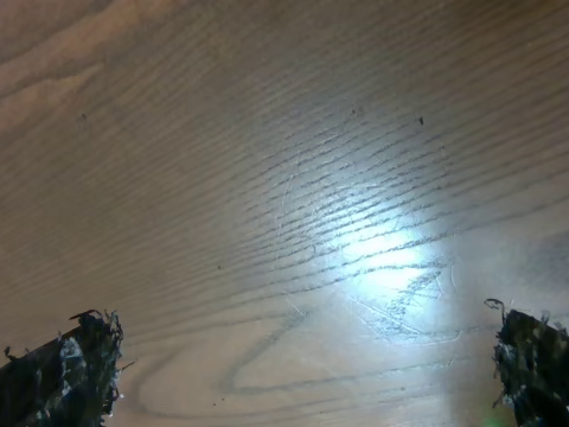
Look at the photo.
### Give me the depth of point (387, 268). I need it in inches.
8.6 inches

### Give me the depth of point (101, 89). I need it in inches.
8.1 inches

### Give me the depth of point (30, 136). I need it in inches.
9.1 inches

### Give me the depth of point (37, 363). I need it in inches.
2.8 inches

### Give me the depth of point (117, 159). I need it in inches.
8.8 inches

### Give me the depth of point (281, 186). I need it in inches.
8.3 inches

